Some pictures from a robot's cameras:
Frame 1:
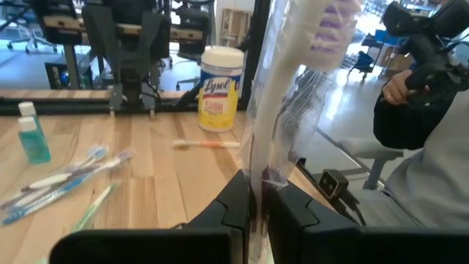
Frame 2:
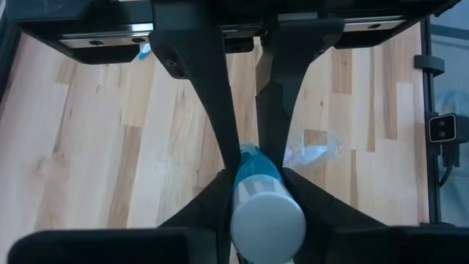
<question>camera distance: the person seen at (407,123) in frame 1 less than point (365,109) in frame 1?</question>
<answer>Yes.</answer>
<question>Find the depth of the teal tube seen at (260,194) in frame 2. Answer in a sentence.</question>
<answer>The teal tube seen at (260,194) in frame 2 lies at roughly 6.8 cm from the camera.</answer>
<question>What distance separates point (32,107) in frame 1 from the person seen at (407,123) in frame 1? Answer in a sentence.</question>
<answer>The distance from point (32,107) in frame 1 to the person seen at (407,123) in frame 1 is 93.4 cm.</answer>
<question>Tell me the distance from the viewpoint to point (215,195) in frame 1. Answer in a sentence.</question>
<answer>The estimated depth of point (215,195) in frame 1 from the camera is 44.6 cm.</answer>
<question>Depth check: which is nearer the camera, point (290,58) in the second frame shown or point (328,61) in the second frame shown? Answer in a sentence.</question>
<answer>Between point (290,58) in the second frame shown and point (328,61) in the second frame shown, the lens is nearest to point (290,58) in the second frame shown.</answer>
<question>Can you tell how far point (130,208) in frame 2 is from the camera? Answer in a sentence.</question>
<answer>The camera's distance to point (130,208) in frame 2 comes out to 36.3 cm.</answer>
